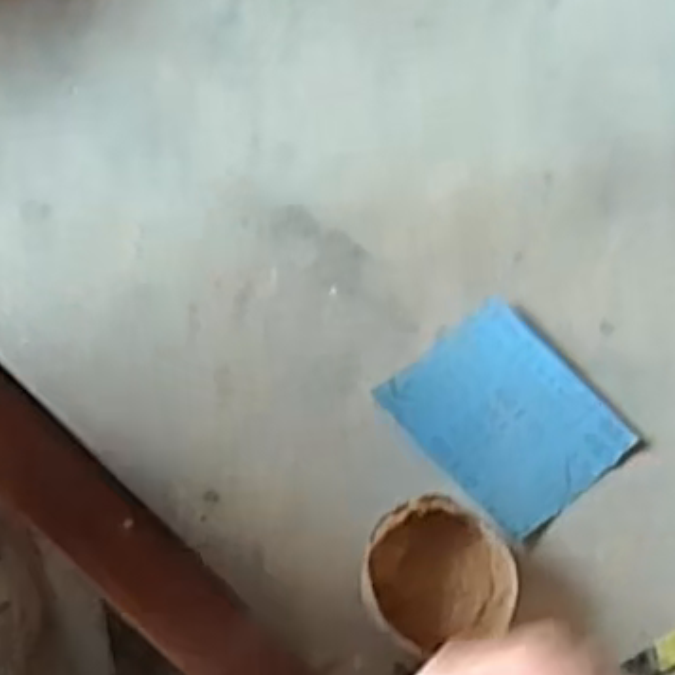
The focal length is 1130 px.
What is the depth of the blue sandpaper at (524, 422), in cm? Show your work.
Edge pixels: (435, 340), (580, 497)
Actual span ≈ 14.1 cm
Apparent span = √((580 − 435)² + (497 − 340)²) = 214 px
Distance from the camera = focal length × actual span / apparent span = 1130 × 14.1 / 214 = 74.5 cm
